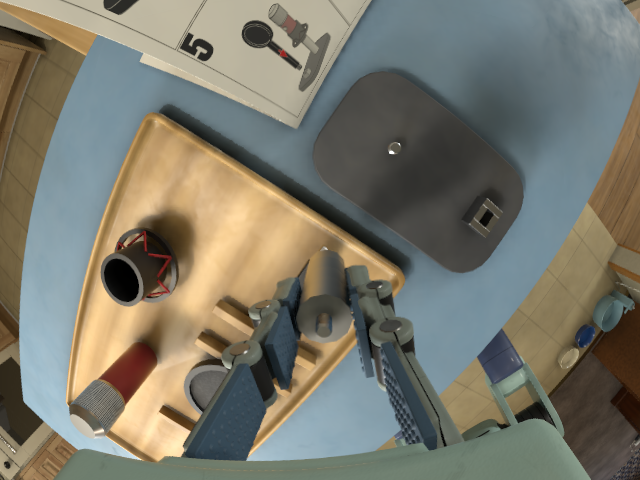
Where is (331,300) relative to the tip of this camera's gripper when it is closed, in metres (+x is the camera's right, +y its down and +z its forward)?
(0.003, -0.006, -0.017)

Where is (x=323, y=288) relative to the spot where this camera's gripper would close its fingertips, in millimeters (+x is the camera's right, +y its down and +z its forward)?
(-1, -11, -11)

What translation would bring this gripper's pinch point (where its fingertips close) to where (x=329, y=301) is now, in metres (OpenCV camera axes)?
(0.002, -0.006, -0.017)

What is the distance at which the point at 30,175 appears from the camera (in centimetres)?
117.2

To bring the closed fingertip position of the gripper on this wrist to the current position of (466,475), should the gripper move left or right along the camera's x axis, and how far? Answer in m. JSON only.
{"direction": "right", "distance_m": 0.017}

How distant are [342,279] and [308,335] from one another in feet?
0.135

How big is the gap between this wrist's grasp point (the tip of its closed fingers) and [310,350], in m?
0.176

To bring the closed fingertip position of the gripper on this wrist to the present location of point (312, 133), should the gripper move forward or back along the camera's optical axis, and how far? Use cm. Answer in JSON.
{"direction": "forward", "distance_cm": 10.7}

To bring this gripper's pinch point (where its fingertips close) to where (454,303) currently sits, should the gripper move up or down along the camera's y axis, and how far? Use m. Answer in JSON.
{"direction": "down", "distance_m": 0.032}

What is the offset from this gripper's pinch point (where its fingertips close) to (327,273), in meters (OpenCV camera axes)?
(0.002, -0.016, 0.011)

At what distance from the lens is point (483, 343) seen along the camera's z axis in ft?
1.047

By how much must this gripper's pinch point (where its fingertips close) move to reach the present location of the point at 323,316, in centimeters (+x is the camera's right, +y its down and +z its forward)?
(-0.1, 0.1, -1.9)

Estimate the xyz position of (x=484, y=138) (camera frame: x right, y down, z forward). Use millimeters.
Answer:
(160, -99, 266)

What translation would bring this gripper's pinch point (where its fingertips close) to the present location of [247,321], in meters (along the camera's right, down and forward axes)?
(-0.076, 0.047, 0.139)

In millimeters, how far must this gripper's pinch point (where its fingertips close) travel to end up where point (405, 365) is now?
85

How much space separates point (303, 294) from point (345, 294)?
0.86 inches

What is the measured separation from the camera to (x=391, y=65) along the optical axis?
10.01 inches

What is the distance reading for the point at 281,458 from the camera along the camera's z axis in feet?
1.250

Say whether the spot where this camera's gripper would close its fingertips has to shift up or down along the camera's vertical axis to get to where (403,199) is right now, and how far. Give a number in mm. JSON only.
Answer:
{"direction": "up", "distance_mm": 71}

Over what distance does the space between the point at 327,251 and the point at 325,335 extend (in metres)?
0.088
